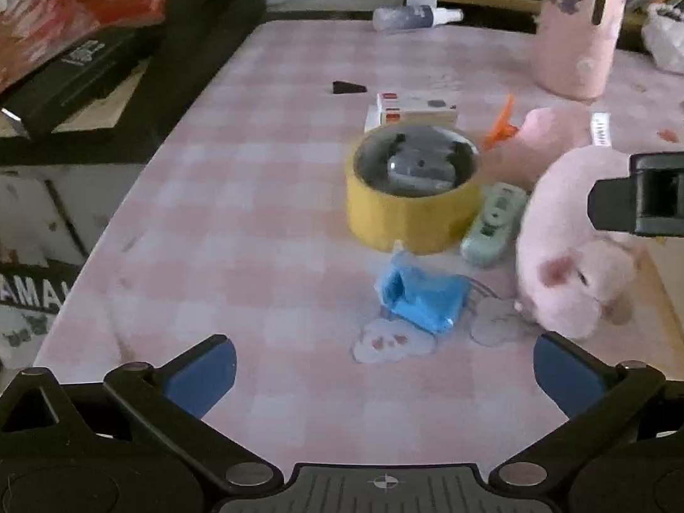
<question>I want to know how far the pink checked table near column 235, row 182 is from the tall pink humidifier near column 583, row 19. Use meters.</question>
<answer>0.342 meters</answer>
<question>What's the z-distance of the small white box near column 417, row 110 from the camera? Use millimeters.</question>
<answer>323 millimeters</answer>
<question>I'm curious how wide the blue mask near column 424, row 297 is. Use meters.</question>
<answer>0.027 meters</answer>
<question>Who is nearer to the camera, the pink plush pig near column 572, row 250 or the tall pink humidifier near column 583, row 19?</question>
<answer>the pink plush pig</answer>
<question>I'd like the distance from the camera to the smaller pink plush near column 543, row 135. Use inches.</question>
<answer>11.9 inches</answer>
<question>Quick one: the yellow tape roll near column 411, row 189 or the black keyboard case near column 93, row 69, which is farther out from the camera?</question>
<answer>the black keyboard case</answer>
